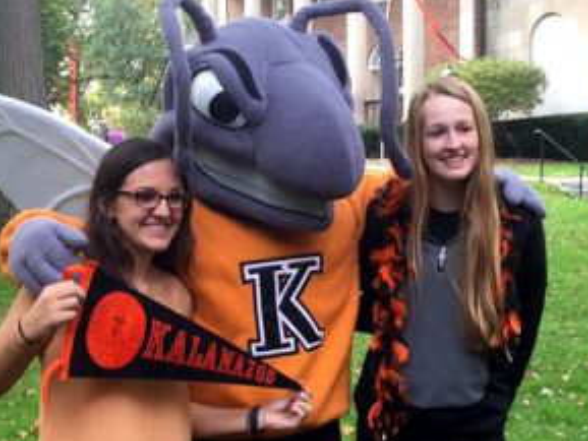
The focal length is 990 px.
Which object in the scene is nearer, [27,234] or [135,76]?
[27,234]

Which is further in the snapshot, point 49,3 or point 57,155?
point 49,3

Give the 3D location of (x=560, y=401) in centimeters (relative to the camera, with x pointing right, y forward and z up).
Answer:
(190, 700, -129)

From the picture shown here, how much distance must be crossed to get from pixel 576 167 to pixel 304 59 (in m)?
21.8

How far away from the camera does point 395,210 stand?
2972 mm

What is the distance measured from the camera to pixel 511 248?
2.95 metres

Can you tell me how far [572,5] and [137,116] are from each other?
15034 mm

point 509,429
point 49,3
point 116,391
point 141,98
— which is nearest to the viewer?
point 116,391

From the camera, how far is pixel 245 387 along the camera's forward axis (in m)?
2.69

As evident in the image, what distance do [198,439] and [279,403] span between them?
0.27m

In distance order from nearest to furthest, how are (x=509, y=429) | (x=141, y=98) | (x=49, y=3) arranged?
(x=509, y=429), (x=49, y=3), (x=141, y=98)

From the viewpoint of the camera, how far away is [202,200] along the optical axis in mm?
2749

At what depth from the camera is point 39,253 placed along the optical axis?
8.07ft

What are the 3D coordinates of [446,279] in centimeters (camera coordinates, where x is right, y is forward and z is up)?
(44, 288, -17)

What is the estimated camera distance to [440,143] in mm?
2843

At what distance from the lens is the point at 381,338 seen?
291 cm

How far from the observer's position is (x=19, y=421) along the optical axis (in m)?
6.91

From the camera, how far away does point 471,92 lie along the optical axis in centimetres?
290

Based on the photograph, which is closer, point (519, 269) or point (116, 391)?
point (116, 391)

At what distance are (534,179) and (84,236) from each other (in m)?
19.3

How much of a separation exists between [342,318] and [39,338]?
3.06 feet

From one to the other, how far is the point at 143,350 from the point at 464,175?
107 cm

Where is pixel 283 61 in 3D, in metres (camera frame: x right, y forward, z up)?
(-0.03, 2.77, 0.44)
